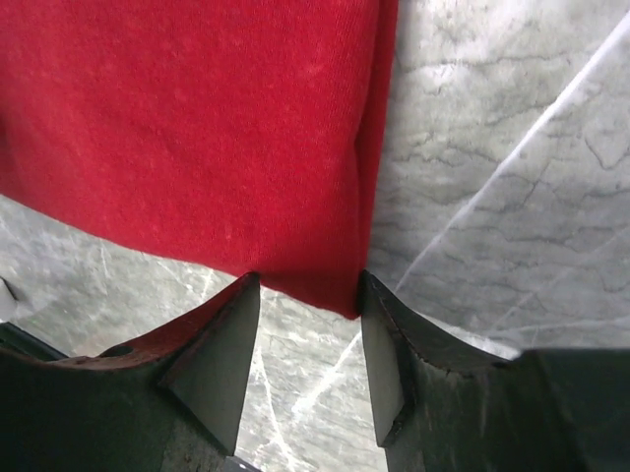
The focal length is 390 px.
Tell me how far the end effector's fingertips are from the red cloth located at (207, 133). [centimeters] 6.5 centimetres
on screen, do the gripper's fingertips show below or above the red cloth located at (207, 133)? below
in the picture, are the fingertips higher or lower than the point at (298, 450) higher
